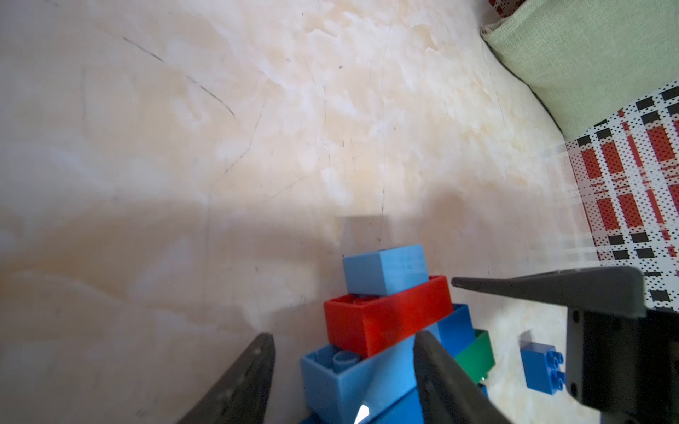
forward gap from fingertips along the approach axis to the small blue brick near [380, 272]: 26 millimetres
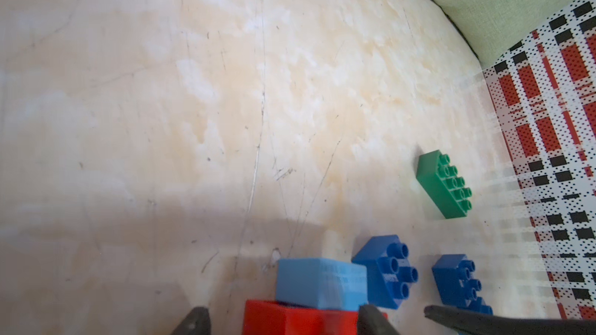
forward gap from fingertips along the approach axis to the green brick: 146 millimetres
